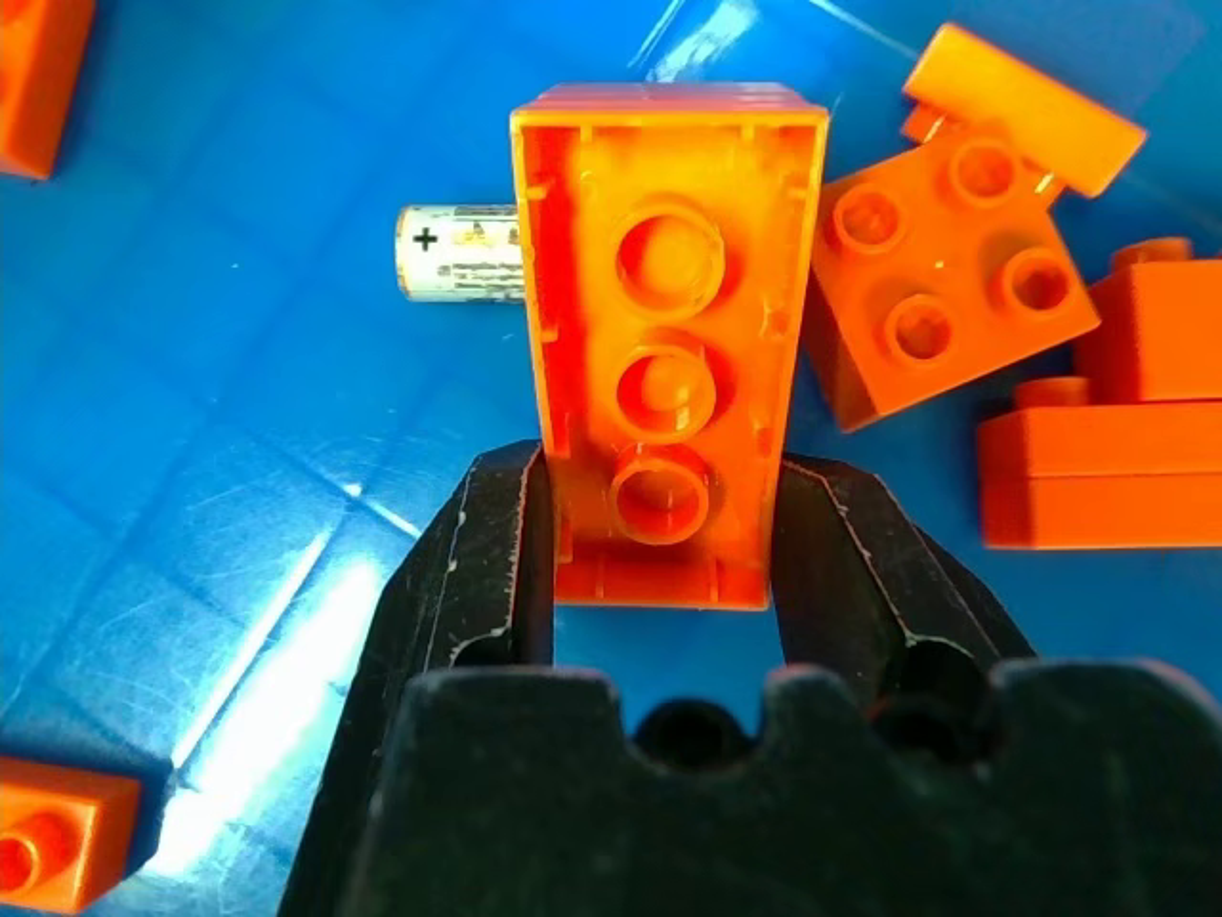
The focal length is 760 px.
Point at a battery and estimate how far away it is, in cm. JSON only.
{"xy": [459, 255], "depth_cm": 10.5}
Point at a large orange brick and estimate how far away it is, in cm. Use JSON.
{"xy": [669, 325], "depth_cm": 9.3}
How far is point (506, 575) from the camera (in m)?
0.069
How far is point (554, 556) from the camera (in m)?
0.111
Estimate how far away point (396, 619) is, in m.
0.069
